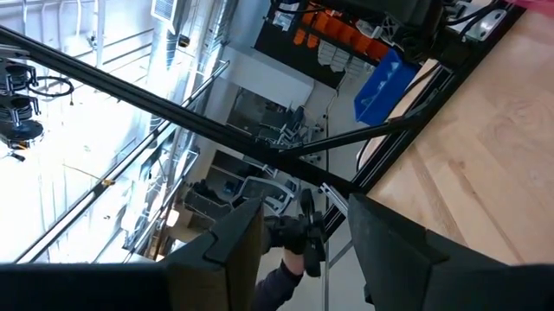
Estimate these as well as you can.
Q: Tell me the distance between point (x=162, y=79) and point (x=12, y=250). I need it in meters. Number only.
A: 2.90
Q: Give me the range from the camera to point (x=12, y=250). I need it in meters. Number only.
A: 2.92
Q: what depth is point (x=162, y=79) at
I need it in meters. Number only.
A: 4.50
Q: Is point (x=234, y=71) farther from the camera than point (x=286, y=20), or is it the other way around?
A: point (x=234, y=71)
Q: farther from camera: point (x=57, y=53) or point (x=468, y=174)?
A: point (x=57, y=53)
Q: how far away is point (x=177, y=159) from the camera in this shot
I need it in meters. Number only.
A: 4.86
